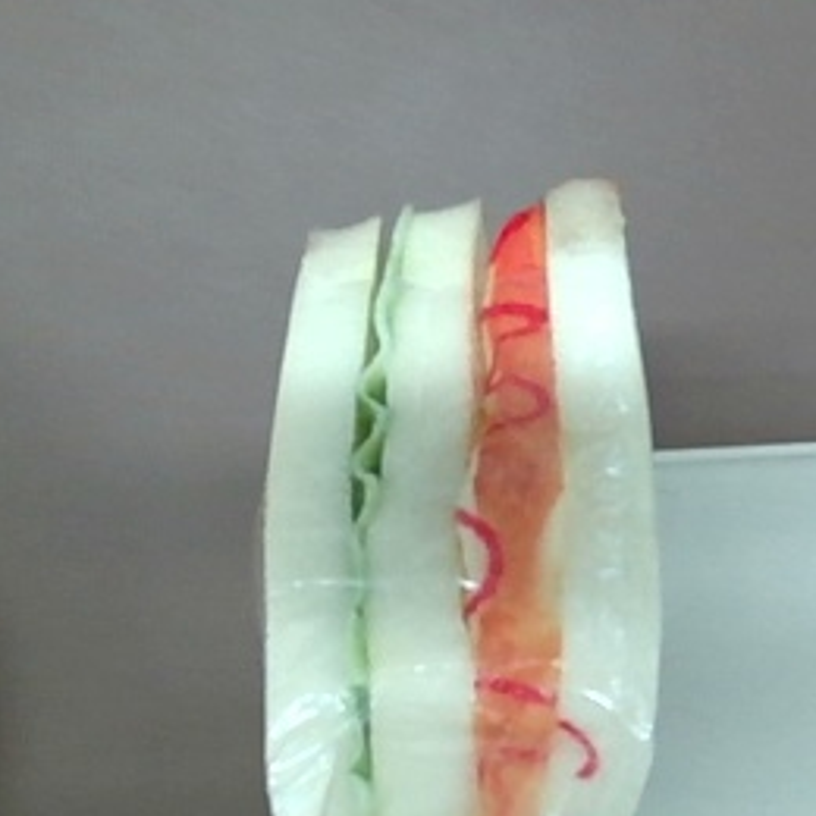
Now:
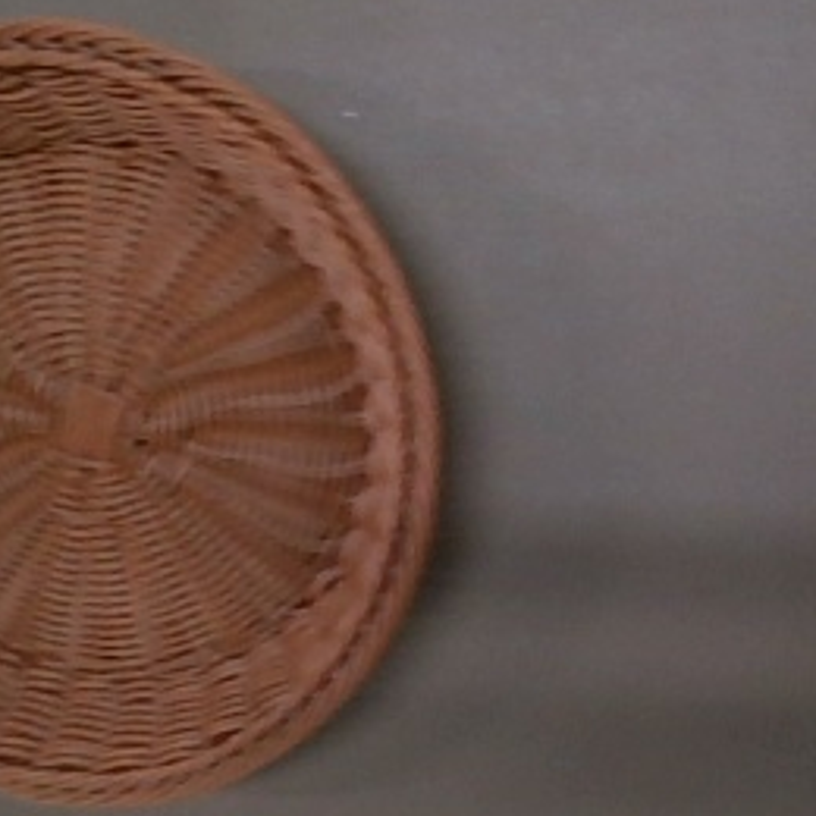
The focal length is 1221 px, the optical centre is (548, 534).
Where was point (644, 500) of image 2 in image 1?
[209, 719]
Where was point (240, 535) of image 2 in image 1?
out of view
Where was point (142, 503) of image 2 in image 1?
out of view
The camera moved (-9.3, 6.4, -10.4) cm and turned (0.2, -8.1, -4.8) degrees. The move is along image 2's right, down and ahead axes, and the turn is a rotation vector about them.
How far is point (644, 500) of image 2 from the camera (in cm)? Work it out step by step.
In image 1: (209, 719)
Lens distortion: small
Without the rotation = (209, 719) rotated by (-0.2, 8.1, 4.8) degrees = (375, 697)
Disparity in x = 375 - 644 = -269 px
Pixels from centre = 375 - 548 = -173 px
Depth = (focal length * move right - pixels from centre * move ahead) / disparity = (1221 * (-9.3) - (-173) * (-10.4)) / (-269) = (-11355.3 - 1799.2) / (-269) = -13154.5 / (-269) = 48.9 cm
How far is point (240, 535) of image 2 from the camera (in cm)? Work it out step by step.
In image 1: out of view, so can't triangulate
Depth ≈ 49.2 cm
